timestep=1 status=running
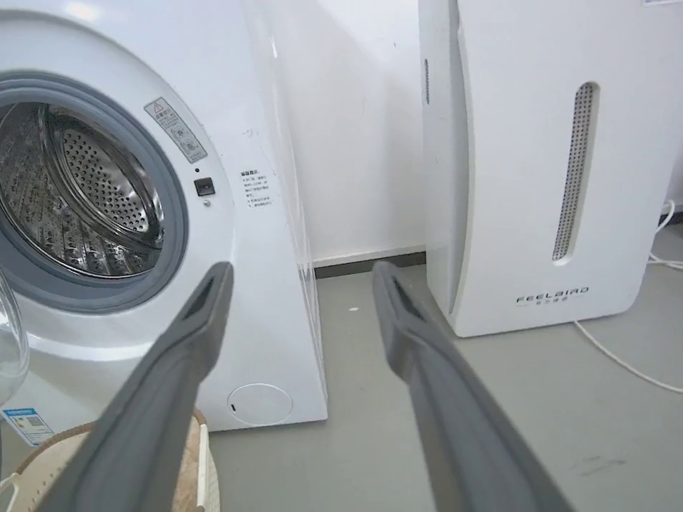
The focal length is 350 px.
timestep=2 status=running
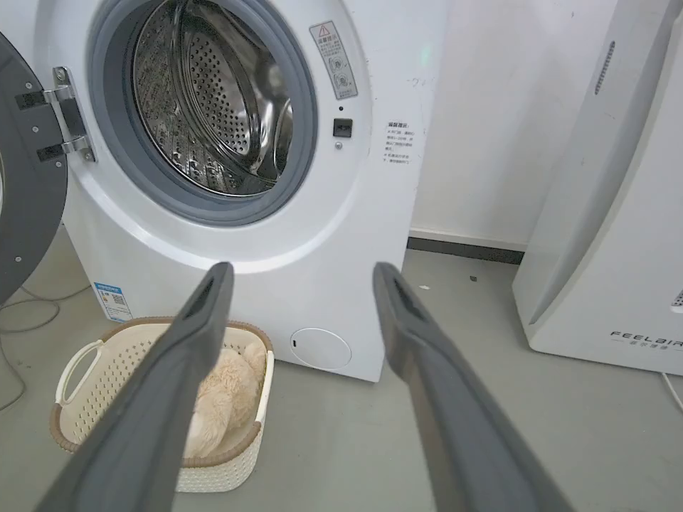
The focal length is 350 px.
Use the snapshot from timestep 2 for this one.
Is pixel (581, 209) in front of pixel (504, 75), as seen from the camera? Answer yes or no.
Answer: Yes
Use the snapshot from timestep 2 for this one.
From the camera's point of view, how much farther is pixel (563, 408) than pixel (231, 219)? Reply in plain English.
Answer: Pixel (563, 408) is farther by 0.155 m.
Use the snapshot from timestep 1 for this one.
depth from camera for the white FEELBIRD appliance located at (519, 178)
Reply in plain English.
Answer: Approximately 0.617 m.
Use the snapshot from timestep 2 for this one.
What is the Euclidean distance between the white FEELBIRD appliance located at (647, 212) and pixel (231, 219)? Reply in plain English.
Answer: It's about 0.623 m.
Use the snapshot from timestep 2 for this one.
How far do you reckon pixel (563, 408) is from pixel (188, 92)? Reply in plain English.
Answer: About 0.988 m apart.
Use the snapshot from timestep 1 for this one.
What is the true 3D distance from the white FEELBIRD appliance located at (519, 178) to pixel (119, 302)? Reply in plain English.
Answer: 0.677 m
